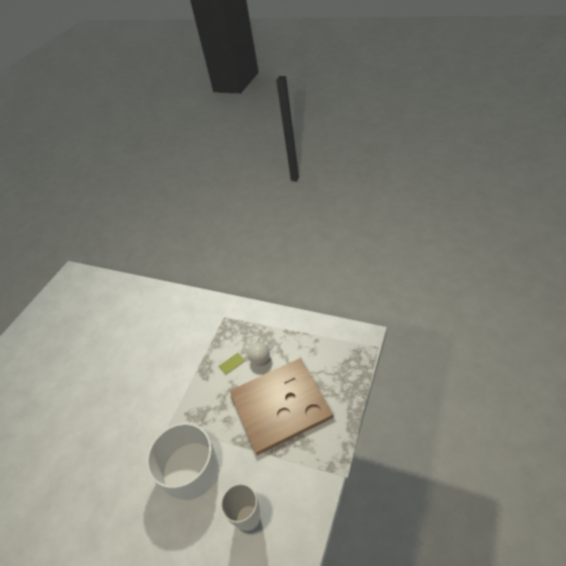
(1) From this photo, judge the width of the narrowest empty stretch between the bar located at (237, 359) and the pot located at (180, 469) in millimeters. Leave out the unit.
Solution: 180
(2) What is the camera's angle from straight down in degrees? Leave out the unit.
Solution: 43
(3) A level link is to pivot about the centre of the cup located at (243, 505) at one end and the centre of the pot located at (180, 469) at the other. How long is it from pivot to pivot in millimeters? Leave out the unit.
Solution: 167
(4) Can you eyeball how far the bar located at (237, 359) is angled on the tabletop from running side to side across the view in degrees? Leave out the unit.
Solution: 38
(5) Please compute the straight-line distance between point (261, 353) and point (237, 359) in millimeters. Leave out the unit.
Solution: 88
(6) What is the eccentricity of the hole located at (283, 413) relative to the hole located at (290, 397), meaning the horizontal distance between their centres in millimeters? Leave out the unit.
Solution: 44
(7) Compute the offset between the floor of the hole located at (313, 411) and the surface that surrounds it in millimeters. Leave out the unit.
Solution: 7
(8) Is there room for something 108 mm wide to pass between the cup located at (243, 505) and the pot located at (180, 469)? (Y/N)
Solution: N
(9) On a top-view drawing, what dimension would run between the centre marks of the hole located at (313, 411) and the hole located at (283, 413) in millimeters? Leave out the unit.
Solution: 67
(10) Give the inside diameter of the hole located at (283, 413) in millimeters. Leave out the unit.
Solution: 32
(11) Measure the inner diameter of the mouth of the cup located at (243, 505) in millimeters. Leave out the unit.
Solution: 64
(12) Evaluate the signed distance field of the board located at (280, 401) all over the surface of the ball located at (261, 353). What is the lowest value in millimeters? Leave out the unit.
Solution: 27
